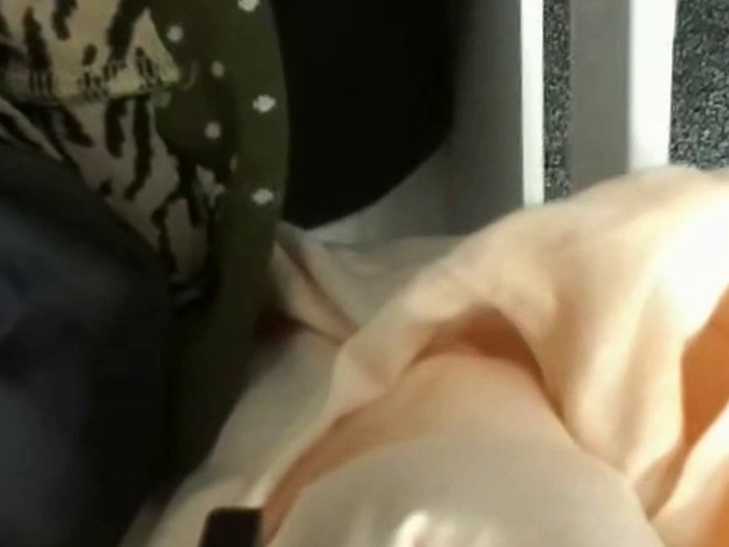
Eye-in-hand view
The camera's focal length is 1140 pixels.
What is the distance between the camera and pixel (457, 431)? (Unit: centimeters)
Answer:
Approximately 16.4 cm
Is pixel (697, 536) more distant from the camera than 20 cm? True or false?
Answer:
False
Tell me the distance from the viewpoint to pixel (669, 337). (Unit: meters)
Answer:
Approximately 0.170 m
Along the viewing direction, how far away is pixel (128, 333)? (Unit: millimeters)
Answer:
Approximately 225 mm
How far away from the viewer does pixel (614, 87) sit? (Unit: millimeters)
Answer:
Approximately 174 mm
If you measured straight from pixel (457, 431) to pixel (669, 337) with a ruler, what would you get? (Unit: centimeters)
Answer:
Approximately 3.5 cm
